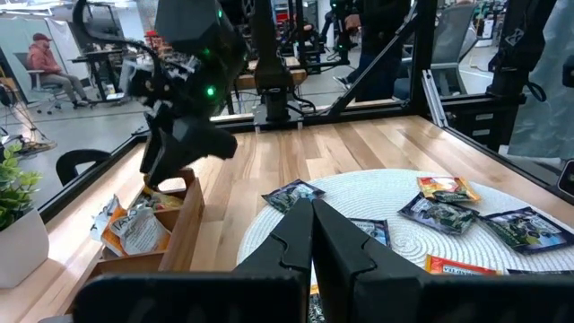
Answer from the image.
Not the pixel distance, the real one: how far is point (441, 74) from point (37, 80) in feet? 14.8 feet
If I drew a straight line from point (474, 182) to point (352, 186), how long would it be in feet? 0.6 feet
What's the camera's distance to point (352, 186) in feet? 1.5 feet
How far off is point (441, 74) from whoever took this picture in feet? 5.7 feet
